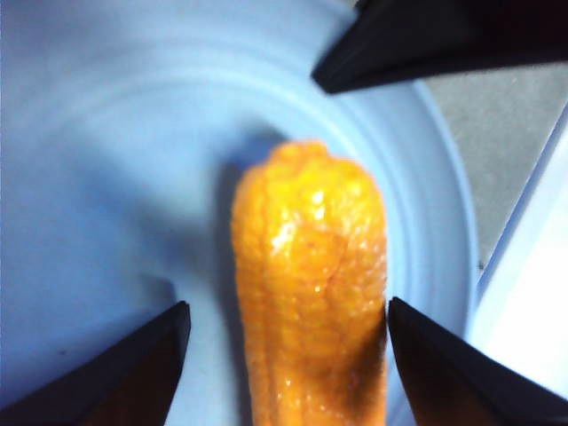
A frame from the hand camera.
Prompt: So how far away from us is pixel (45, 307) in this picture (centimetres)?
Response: Around 14.9 centimetres.

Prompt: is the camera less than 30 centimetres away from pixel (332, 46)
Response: Yes

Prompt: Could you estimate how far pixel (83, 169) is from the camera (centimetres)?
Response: Looks like 15.2 centimetres.

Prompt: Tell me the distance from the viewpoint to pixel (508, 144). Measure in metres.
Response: 0.314 metres, roughly.

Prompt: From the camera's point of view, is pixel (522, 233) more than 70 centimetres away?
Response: No

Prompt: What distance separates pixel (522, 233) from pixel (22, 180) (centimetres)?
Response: Somewhere around 31.4 centimetres.

